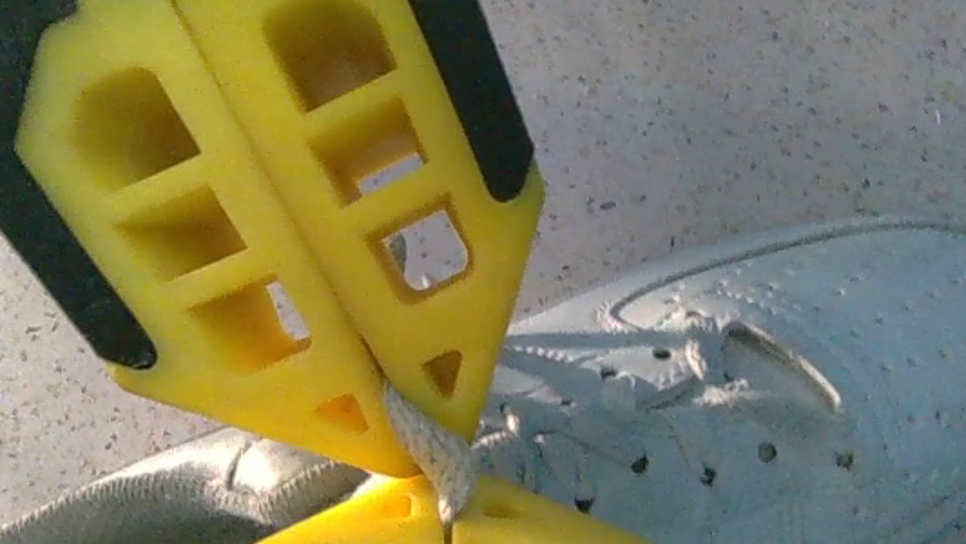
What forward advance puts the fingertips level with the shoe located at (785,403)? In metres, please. Depth-wise, along the approach, the shoe located at (785,403) lies in front of the fingers by 0.041 metres.
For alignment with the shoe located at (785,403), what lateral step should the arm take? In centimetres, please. Seen from the wrist camera, the shoe located at (785,403) is offset from the fingertips by 6.5 centimetres right.
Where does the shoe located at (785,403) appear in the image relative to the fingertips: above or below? In the image, the shoe located at (785,403) is above the fingertips.
